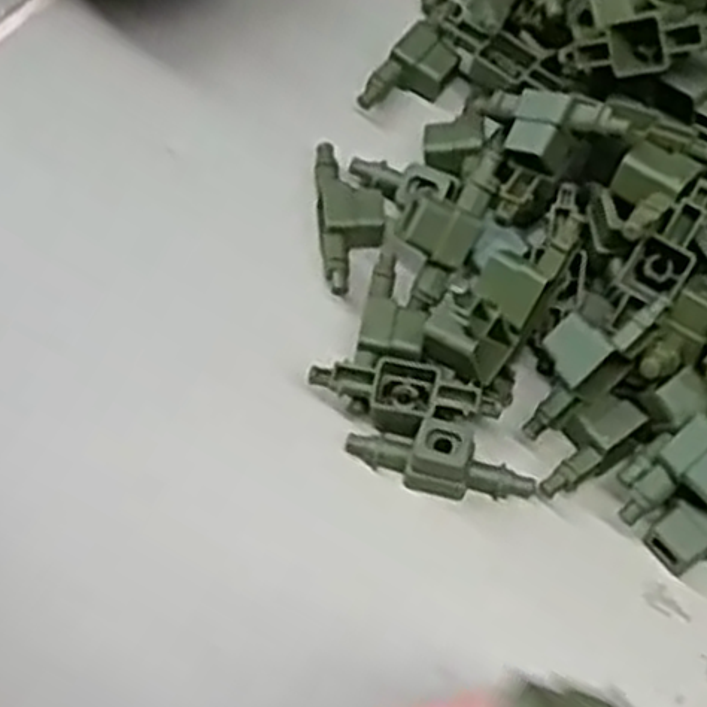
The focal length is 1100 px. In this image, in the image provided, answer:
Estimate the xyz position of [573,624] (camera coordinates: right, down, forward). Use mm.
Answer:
(78, 95, 382)

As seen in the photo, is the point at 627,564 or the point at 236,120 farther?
the point at 236,120

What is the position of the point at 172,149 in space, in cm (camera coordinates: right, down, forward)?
(-7.6, -8.5, 47.3)

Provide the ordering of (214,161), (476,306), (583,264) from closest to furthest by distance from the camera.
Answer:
(476,306)
(583,264)
(214,161)

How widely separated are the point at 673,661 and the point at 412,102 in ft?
0.844

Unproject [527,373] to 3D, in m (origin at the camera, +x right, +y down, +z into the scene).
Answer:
(0.067, 0.008, 0.419)

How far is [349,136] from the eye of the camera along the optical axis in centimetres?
47.9

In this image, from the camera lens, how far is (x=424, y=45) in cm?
47.7

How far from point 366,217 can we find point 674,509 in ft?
0.534

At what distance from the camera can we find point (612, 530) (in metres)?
0.390

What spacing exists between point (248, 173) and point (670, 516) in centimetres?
22.1

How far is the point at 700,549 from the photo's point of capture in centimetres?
37.2

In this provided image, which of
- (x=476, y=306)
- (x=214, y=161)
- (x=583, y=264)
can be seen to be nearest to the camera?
(x=476, y=306)

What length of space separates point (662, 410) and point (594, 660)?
9.0cm

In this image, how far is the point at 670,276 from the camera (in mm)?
395

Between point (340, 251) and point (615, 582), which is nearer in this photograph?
point (615, 582)

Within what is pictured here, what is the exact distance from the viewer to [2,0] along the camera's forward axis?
1.683ft

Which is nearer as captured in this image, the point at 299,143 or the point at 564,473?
the point at 564,473

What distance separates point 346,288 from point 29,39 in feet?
0.639

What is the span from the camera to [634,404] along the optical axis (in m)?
0.396

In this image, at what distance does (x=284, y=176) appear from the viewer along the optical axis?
46.4 centimetres

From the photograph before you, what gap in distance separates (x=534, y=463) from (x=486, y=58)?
174 mm

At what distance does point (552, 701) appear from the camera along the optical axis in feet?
0.819
